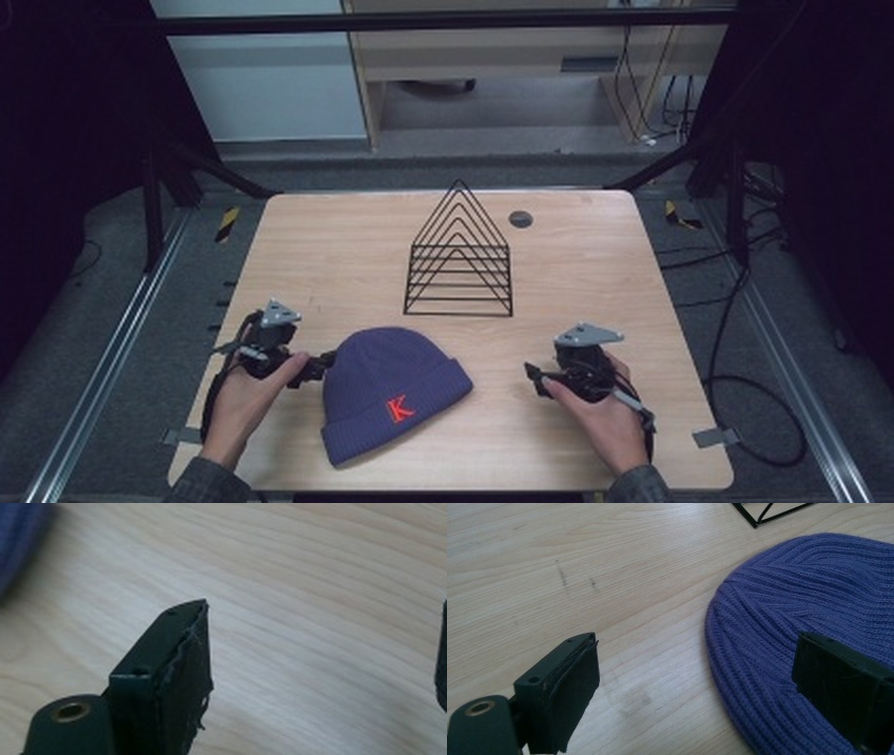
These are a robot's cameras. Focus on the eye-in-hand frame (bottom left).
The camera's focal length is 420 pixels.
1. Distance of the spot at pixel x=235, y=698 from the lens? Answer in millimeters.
Maybe 138 mm.
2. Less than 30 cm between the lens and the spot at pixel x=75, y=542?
yes
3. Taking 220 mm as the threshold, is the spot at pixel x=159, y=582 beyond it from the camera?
no
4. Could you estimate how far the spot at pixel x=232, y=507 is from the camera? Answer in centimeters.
The spot at pixel x=232, y=507 sits about 17.3 cm away.
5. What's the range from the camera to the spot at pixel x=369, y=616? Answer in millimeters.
140 mm, roughly.
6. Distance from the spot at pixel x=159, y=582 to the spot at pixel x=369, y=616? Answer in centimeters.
8.0 cm or so.
